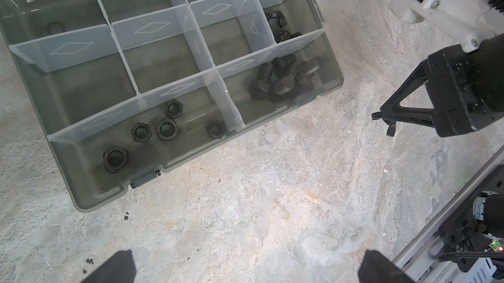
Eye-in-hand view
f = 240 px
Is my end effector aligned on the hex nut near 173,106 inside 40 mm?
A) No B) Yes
A)

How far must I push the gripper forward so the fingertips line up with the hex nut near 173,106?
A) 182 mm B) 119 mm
A)

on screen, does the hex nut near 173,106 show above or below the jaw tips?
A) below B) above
B)

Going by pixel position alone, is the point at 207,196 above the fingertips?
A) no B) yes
B)

